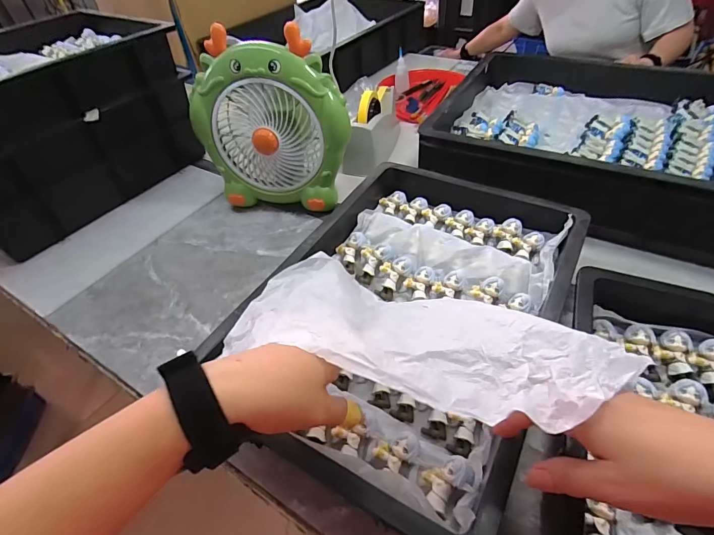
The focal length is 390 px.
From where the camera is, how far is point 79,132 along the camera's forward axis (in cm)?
62.9

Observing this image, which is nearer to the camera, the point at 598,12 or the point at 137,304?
the point at 137,304

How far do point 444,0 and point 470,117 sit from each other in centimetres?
179.6

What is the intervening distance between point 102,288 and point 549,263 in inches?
25.22

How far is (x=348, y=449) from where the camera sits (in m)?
0.364

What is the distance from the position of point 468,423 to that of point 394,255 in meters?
0.235

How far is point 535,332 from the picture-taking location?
0.966ft

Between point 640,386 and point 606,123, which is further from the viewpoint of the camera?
point 606,123

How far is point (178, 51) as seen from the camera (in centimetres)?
102.6

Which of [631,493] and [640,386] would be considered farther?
[640,386]

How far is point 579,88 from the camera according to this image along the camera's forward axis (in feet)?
2.636

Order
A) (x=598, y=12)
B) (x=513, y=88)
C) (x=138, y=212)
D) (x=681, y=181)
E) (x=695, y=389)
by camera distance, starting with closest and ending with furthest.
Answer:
(x=695, y=389) < (x=681, y=181) < (x=138, y=212) < (x=513, y=88) < (x=598, y=12)

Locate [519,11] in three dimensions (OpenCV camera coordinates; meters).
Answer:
(0.513, -0.809, 1.241)

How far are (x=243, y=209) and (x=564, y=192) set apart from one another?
0.536 metres

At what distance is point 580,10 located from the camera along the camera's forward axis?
3.529 ft

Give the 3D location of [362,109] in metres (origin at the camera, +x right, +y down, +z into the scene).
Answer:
(0.011, -0.295, 0.733)

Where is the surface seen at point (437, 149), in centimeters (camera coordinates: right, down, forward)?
(13.5, -19.7, 65.9)

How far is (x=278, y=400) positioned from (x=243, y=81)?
0.507 meters

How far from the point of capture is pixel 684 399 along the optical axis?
0.374 m

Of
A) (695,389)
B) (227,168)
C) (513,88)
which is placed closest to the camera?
(695,389)

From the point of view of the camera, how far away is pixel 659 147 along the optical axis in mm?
625

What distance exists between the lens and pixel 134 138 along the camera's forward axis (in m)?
0.720

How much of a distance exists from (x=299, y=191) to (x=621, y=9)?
970 millimetres
